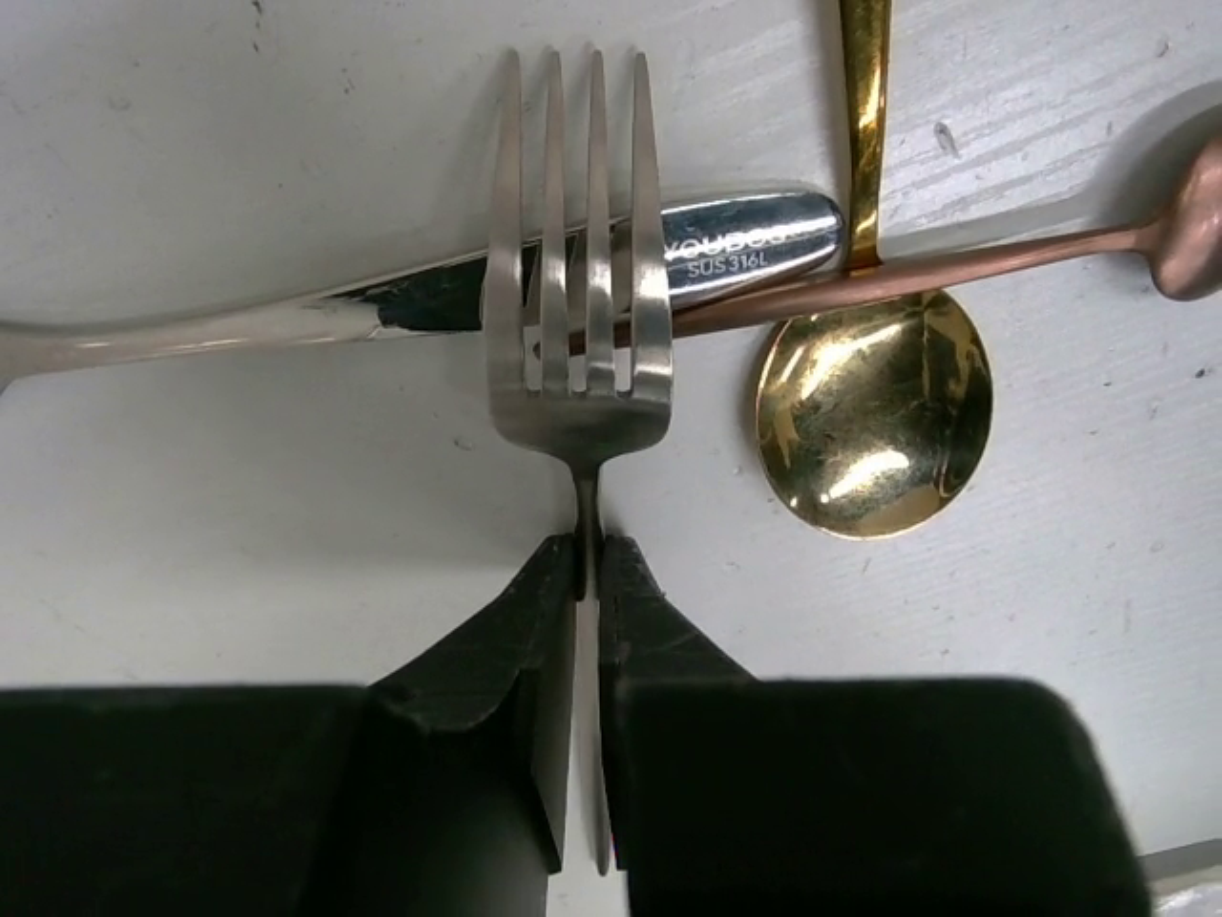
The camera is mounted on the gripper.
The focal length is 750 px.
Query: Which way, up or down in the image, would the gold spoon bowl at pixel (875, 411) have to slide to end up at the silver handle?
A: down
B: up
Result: B
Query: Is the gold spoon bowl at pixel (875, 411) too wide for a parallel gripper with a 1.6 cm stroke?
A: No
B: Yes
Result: B
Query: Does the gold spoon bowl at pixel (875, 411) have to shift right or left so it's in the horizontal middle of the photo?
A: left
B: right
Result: A
